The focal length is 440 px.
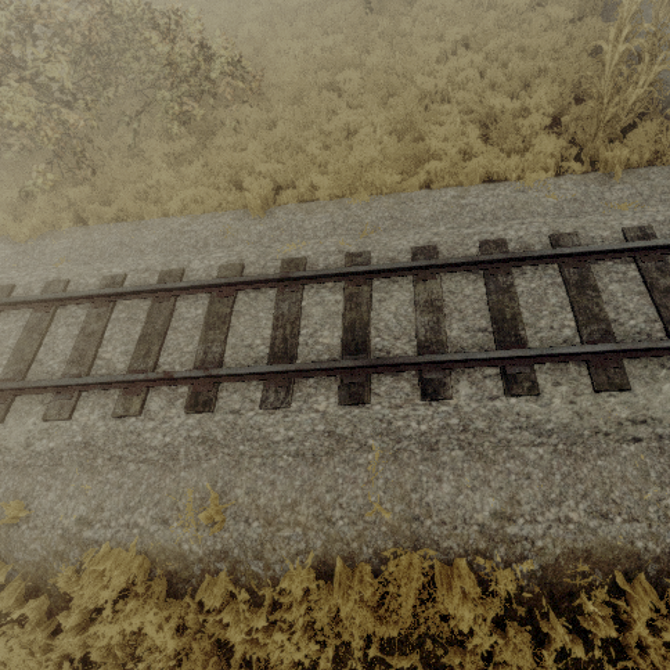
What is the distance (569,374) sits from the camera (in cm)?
525

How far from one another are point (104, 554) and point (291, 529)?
2.25 meters

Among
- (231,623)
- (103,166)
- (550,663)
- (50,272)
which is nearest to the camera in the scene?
(550,663)

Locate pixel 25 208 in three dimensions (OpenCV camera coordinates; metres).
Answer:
(-6.38, -2.68, 9.70)

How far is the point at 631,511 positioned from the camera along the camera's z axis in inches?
180

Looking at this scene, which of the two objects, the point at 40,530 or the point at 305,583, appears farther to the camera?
the point at 40,530

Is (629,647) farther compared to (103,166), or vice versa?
(103,166)

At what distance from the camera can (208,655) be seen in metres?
5.23

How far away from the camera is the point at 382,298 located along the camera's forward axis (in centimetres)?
641

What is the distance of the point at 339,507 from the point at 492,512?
171 centimetres

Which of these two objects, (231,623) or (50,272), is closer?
(231,623)

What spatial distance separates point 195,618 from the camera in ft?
17.6

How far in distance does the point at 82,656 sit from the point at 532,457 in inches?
224

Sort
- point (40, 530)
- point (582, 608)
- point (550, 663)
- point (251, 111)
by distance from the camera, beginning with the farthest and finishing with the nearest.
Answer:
1. point (251, 111)
2. point (40, 530)
3. point (582, 608)
4. point (550, 663)

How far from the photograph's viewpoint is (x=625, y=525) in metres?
4.54

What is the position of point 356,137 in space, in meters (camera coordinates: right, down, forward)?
(0.48, -4.18, 9.06)

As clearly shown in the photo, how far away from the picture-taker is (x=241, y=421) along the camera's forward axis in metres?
5.94

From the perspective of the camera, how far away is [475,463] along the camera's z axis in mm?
5158

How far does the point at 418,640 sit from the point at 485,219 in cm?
574

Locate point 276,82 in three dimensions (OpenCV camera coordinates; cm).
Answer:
(-143, -629, 1074)

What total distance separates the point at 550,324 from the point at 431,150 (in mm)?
4256

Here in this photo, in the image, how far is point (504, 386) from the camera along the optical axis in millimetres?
5303

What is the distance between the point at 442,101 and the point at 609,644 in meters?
9.88
